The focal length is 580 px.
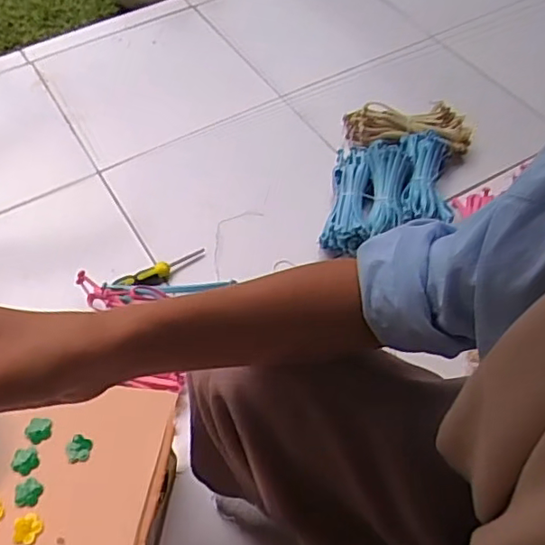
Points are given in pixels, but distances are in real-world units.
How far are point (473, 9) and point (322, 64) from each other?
39.9 centimetres

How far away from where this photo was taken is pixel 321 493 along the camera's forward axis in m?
0.436

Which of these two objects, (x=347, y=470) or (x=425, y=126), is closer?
(x=347, y=470)

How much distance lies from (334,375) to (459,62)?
39.59 inches

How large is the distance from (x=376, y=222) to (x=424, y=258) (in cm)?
54.2

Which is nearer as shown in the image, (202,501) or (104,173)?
(202,501)

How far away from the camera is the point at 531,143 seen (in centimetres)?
102.9

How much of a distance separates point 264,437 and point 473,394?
0.534ft

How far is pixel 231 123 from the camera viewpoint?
1.101 meters

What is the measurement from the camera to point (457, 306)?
0.328 m

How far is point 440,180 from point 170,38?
68.5 cm

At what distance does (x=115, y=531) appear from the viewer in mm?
477

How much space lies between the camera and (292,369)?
39.5 centimetres

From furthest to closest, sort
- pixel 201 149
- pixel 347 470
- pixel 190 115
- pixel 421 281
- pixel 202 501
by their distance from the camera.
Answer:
1. pixel 190 115
2. pixel 201 149
3. pixel 202 501
4. pixel 347 470
5. pixel 421 281

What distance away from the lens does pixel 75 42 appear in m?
1.218

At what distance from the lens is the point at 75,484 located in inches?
19.66

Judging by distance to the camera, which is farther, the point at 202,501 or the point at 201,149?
the point at 201,149

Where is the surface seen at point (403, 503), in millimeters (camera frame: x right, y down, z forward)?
(102, 180, 452)

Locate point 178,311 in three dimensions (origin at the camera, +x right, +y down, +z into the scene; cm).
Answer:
(-5.0, 2.1, 30.9)

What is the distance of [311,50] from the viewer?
1506 mm

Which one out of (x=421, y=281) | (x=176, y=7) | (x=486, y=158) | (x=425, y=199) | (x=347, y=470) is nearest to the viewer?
(x=421, y=281)

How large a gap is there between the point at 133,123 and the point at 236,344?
1.211m

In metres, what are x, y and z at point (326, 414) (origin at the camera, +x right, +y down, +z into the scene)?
(0.039, 0.102, 0.418)
